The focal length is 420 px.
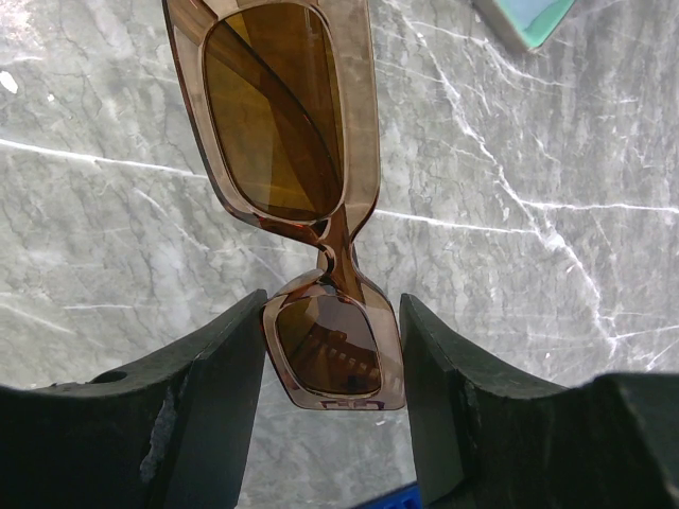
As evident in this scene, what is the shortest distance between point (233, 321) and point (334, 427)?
8.33 inches

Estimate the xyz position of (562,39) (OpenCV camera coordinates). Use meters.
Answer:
(0.133, -0.131, 0.255)

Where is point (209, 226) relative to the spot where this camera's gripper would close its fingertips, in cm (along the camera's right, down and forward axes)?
(-6.8, -3.2, 7.2)

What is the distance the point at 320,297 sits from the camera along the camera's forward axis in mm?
123

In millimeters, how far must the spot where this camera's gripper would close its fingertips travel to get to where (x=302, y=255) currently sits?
98

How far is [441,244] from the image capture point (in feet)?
0.898

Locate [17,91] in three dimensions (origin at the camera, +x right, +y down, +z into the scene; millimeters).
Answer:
(-140, -68, 176)

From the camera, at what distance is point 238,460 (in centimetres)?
10.9

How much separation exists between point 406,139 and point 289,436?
209 millimetres

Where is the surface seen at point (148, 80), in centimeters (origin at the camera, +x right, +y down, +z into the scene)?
(-9.2, -7.9, 19.0)

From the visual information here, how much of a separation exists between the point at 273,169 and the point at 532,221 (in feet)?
0.787

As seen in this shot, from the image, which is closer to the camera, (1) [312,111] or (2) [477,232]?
(1) [312,111]

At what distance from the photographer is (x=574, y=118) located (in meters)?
0.277

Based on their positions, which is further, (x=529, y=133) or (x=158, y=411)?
(x=529, y=133)

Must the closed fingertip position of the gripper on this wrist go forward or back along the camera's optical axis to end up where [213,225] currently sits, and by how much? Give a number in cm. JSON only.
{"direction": "forward", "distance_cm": 7.2}

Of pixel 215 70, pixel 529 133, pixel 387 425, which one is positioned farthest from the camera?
pixel 387 425

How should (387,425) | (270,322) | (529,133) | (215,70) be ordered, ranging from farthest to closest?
(387,425) > (529,133) > (270,322) > (215,70)

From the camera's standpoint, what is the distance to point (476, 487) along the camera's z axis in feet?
0.219

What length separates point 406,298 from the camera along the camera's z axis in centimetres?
14.0

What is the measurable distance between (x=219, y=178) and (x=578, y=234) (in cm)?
29.2

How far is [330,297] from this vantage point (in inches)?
4.83

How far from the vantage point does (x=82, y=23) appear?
17.6cm

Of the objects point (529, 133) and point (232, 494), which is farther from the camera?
point (529, 133)

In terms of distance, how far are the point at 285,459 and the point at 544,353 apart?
22.2cm

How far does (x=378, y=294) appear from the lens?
4.88 inches

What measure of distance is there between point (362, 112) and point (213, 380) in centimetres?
6.9

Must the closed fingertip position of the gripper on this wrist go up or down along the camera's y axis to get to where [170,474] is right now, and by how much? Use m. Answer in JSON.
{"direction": "down", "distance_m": 0.019}
